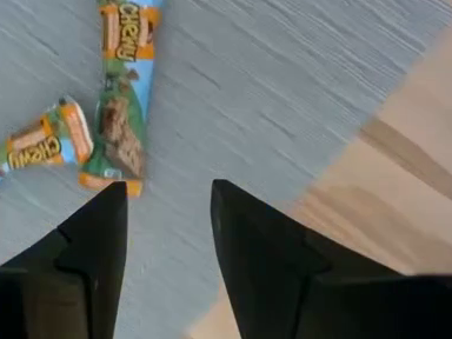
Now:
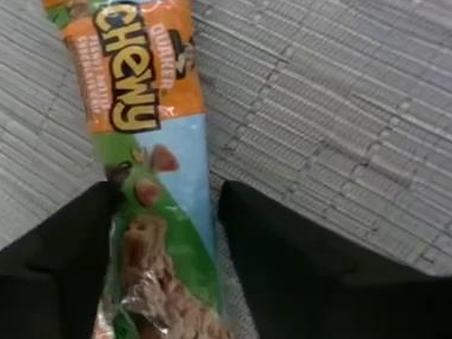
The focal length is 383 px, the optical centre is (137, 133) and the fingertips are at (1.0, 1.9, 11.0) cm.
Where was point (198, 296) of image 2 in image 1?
[134, 133]
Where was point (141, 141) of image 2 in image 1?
[126, 65]
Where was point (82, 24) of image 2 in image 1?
[113, 8]
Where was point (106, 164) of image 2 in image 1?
[108, 71]
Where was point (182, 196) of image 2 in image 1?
[138, 91]
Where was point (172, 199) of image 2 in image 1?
[133, 91]
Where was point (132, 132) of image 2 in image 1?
[123, 60]
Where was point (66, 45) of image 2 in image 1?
[102, 14]
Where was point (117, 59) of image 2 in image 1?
[124, 28]
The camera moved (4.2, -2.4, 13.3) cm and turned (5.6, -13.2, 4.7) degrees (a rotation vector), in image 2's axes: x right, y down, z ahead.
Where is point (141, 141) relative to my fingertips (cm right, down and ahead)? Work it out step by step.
In image 1: (126, 65)
Lens distortion: small
Corrected for the turn = (126, 65) rotated by (-5.6, 13.2, -4.7) degrees = (211, 100)
Shift in x = 211 - 141 = 70 px
Pixels from centre = 211 - 137 = 74 px
Depth = (focal length * move right - pixels from centre * move ahead) / shift = (383 * 4.2 - 74 * 13.3) / 70 = (1608.6 - 984.2) / 70 = 624.4 / 70 = 8.9 cm
Right of the camera = (x - centre x) * depth / focal length = (141 - 137) * 8.9 / 383 = 0.1 cm
Down from the camera = (y - centre y) * depth / focal length = (141 - 133) * 8.9 / 383 = 0.2 cm
From the fingertips = (right, down, depth) - fingertips = (0.1, 0.2, 8.9) - (1.0, 1.9, 11.0) = (-0.9, -1.7, -2.1) cm
Between the fingers? no
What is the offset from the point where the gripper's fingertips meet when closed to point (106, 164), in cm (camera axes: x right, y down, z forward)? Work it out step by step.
In image 1: (108, 71)
Lens distortion: small
Corrected for the turn = (108, 71) rotated by (-5.6, 13.2, -4.7) degrees = (193, 108)
Shift in x = 193 - 106 = 87 px
Pixels from centre = 193 - 137 = 56 px
Depth = (focal length * move right - pixels from centre * move ahead) / shift = (383 * 4.2 - 56 * 13.3) / 87 = (1608.6 - 744.8) / 87 = 863.8 / 87 = 9.9 cm
Right of the camera = (x - centre x) * depth / focal length = (106 - 137) * 9.9 / 383 = -0.8 cm
Down from the camera = (y - centre y) * depth / focal length = (164 - 133) * 9.9 / 383 = 0.8 cm
From the fingertips = (right, down, depth) - fingertips = (-0.8, 0.8, 9.9) - (1.0, 1.9, 11.0) = (-1.8, -1.1, -1.1) cm
Between the fingers? maybe
